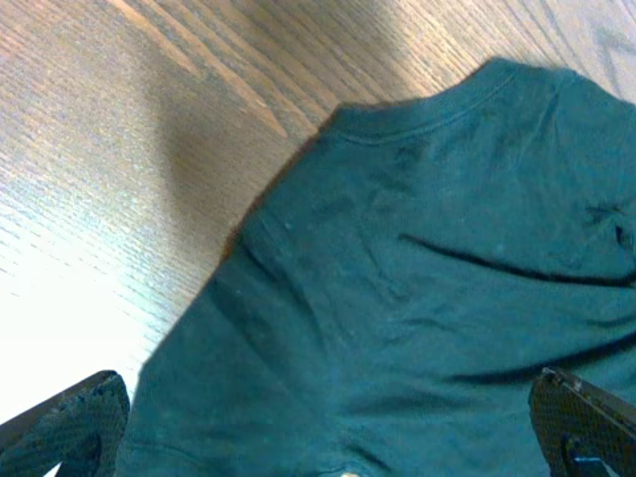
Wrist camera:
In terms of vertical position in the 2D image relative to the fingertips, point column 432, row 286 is further up.
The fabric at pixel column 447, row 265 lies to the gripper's right.
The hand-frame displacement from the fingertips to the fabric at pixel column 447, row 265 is 3.5 inches right, 3.6 inches down and 8.5 inches forward.
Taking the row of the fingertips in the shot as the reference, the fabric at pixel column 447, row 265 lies above it.
